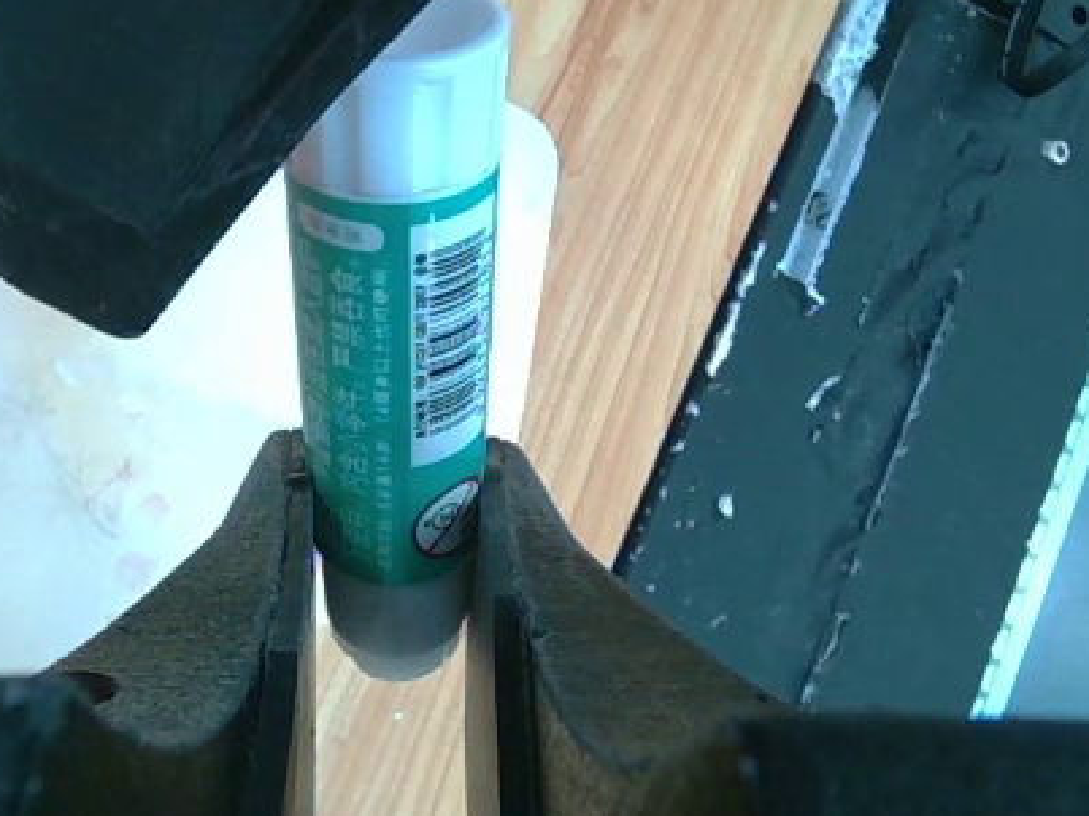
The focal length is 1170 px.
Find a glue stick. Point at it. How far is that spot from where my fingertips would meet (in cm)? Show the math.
Where the fingertips would meet: at (401, 462), depth ≈ 14.9 cm
Glue stick: at (395, 158), depth ≈ 9.3 cm
Ahead = object depth - fingertip depth = 9.3 - 14.9 = -5.6 cm
Right of the fingertips ≈ 0.0 cm
Down from the fingertips ≈ -3.1 cm
Distance = √(ahead² + right² + down²) = √((-5.6)² + 0.0² + (-3.1)²) = 6.4 cm
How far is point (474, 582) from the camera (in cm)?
12.7
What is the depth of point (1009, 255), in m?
0.340
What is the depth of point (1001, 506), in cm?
33.7
